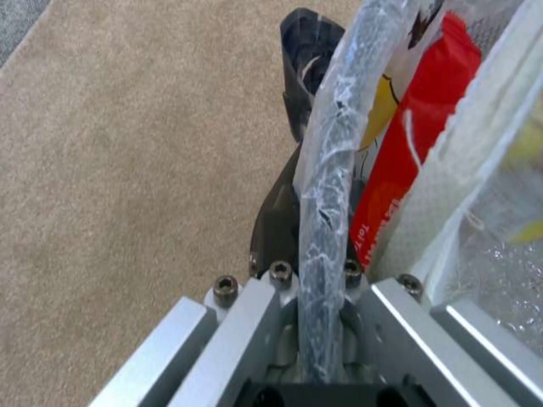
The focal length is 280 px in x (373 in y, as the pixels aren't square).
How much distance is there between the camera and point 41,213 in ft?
1.199

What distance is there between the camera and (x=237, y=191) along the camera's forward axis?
43.4cm

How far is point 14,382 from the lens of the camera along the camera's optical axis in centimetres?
30.8

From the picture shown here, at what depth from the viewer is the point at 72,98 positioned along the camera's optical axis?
0.423 m

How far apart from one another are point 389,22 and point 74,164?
440 mm

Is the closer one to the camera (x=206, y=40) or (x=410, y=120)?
(x=410, y=120)

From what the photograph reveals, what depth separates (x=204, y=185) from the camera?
42.2cm

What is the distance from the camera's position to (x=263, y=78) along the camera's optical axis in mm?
516

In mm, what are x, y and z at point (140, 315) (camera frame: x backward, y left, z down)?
(-353, 168, 107)

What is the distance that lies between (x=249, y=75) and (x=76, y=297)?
37.7 cm

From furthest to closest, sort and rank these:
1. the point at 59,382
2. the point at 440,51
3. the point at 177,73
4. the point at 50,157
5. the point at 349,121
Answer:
the point at 177,73 > the point at 50,157 > the point at 59,382 > the point at 440,51 > the point at 349,121

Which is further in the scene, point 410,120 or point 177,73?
point 177,73

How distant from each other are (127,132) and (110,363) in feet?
0.816

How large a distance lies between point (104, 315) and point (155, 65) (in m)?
0.311

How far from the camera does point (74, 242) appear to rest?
36.3 cm

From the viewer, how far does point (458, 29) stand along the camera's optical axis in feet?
0.449

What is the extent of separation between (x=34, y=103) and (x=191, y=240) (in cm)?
28.8

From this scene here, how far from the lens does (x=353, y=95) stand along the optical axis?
9.6cm

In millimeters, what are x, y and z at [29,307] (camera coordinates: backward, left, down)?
(-331, 295, 94)

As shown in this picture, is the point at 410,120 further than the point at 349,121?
Yes

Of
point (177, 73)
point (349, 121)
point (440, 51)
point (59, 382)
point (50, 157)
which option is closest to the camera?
point (349, 121)

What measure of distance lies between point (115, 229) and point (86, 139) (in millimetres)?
121

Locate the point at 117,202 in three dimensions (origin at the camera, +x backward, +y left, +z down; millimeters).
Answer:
(-388, 218, -3)
